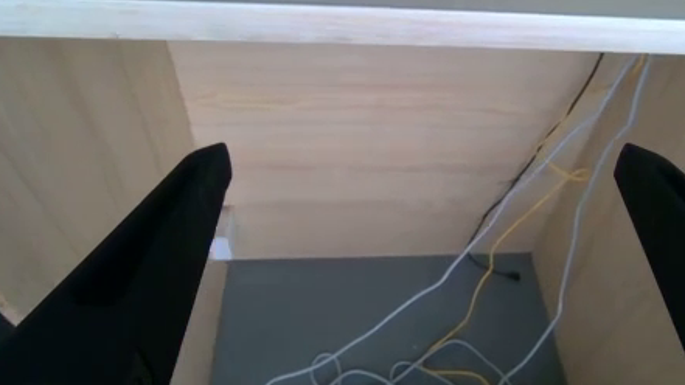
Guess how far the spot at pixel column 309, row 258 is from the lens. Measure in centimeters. 132.3
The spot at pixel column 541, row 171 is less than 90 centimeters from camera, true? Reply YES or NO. NO.
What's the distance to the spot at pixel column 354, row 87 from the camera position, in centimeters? 92.0
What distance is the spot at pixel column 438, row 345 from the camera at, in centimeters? 118.4
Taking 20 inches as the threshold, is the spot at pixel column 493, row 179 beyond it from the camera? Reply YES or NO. YES.
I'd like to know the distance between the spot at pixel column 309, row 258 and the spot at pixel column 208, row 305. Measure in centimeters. 28.4
